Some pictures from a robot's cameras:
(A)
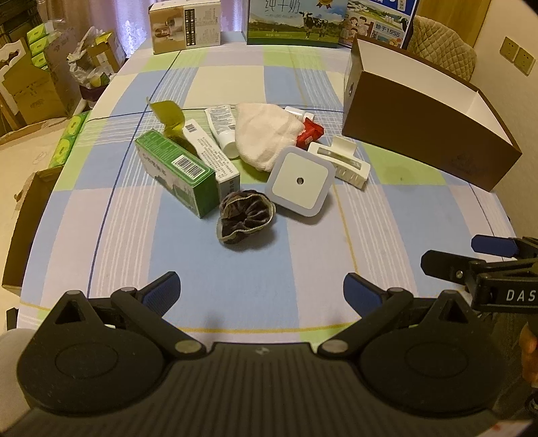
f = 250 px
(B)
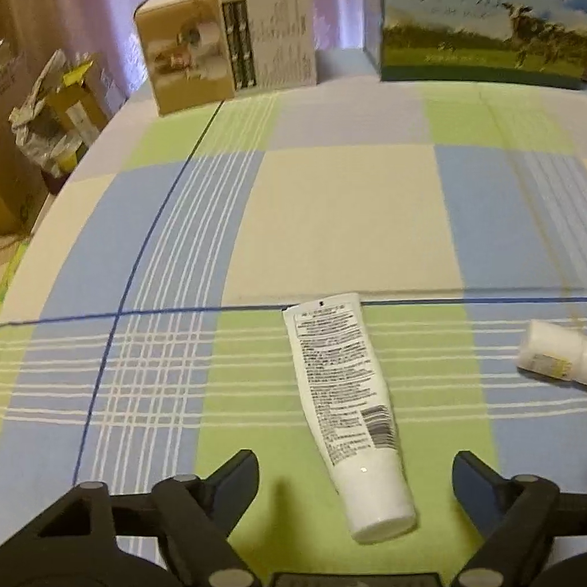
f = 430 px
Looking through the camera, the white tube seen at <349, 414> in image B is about 19.3 centimetres away.
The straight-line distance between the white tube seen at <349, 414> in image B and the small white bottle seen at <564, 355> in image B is 11.4 centimetres.
